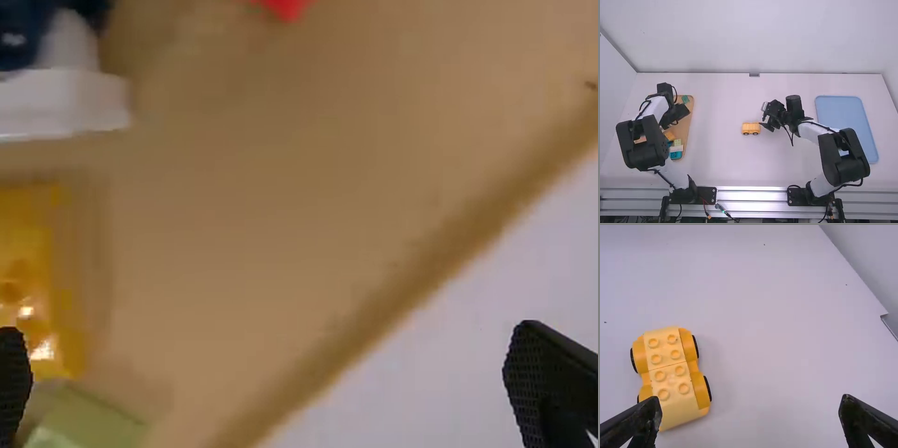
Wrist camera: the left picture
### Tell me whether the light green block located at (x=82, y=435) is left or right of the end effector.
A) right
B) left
B

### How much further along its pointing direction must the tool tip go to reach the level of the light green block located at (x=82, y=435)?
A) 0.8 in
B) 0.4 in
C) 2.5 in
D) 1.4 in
D

